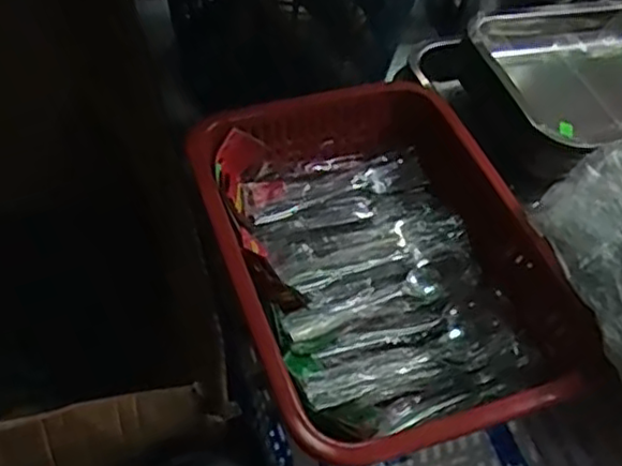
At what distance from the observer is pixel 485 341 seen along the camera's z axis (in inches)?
22.97

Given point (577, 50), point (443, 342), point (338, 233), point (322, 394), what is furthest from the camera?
point (577, 50)

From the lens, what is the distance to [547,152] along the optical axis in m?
0.650

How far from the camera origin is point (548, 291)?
1.911ft

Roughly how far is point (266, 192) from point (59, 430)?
0.279m

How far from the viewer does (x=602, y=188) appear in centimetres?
56.2

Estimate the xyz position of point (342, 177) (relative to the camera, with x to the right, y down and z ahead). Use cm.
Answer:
(3.1, -5.5, 71.0)

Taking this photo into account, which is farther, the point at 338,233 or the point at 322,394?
the point at 338,233

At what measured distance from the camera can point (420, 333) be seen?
610mm

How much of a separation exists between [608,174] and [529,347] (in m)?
0.152

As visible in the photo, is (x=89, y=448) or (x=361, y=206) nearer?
(x=89, y=448)

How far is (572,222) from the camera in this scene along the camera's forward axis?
21.69 inches

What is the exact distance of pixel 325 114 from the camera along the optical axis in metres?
0.702

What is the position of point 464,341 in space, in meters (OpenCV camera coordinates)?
(0.127, 0.089, 0.588)

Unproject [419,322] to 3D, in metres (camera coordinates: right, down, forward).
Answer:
(0.093, 0.077, 0.611)

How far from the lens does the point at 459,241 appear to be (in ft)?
2.115

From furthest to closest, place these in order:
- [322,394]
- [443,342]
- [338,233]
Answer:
[338,233], [443,342], [322,394]

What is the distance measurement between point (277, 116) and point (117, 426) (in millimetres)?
316

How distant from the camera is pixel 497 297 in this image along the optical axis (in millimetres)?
613

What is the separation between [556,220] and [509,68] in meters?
0.253

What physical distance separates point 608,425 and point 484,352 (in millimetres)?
107

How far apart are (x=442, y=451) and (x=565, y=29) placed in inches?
18.75
